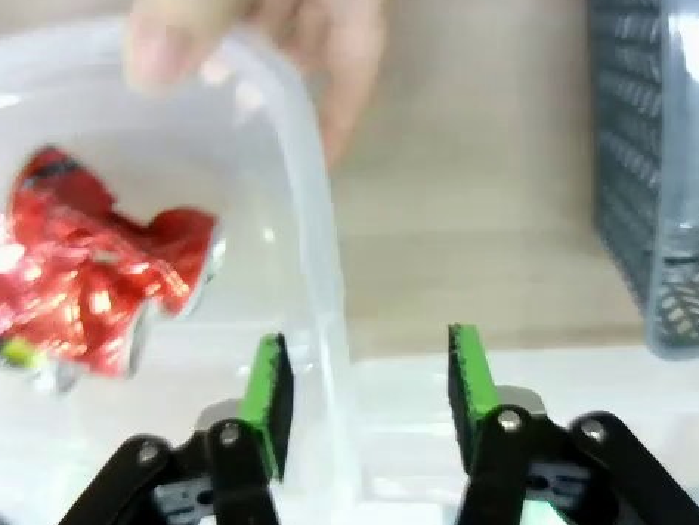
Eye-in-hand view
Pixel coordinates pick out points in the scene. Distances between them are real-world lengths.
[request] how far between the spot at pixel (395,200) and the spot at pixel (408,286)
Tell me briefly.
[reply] Roughly 6.3 cm in a straight line.
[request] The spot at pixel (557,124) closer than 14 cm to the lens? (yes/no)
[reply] No.
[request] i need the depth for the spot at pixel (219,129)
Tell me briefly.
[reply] 32.9 cm or so.
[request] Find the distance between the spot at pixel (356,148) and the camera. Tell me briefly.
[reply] 33.2 cm.
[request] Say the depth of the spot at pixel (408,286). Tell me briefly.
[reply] Its depth is about 37.1 cm.
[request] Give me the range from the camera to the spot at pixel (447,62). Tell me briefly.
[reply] 30.3 cm from the camera.
